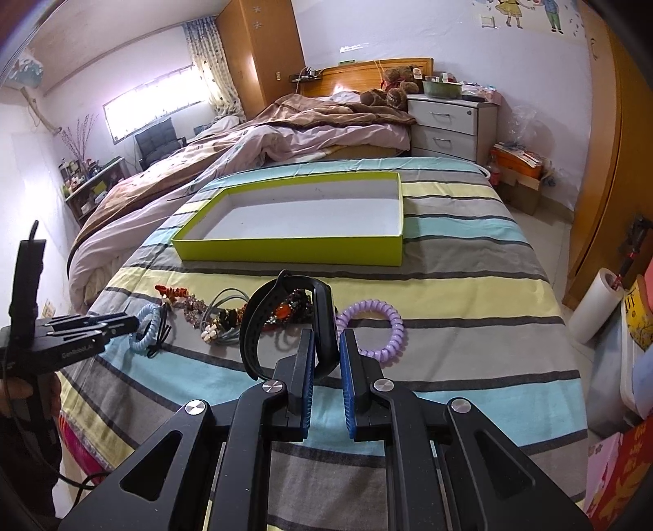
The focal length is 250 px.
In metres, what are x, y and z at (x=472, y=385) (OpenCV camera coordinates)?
(0.098, 0.074, 0.133)

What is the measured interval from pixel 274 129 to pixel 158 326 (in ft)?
2.95

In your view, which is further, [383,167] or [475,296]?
[383,167]

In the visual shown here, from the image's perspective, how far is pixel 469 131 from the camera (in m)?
0.91

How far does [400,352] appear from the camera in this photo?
165 mm

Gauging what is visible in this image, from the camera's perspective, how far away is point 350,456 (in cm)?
11.7

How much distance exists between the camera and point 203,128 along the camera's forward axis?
2.35 m

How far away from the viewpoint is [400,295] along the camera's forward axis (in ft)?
0.67

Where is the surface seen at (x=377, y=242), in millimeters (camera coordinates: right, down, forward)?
(46, -27, 212)

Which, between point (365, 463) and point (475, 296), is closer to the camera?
point (365, 463)

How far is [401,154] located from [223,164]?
97.6 cm

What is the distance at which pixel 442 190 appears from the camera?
1.051 ft

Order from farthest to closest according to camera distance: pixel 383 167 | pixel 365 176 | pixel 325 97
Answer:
pixel 325 97
pixel 383 167
pixel 365 176

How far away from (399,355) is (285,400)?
0.11m

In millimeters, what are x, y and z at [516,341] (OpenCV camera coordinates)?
(146, 51, 145)

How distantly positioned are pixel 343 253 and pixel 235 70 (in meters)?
3.03

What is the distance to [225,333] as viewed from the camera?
0.20m

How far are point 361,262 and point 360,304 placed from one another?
5.2 centimetres

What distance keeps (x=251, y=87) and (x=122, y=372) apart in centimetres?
277.5

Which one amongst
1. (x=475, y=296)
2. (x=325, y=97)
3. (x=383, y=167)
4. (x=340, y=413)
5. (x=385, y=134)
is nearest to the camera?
(x=340, y=413)

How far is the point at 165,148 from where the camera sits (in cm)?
203.0

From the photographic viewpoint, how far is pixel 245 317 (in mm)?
137

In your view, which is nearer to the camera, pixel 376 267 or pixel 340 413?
pixel 340 413
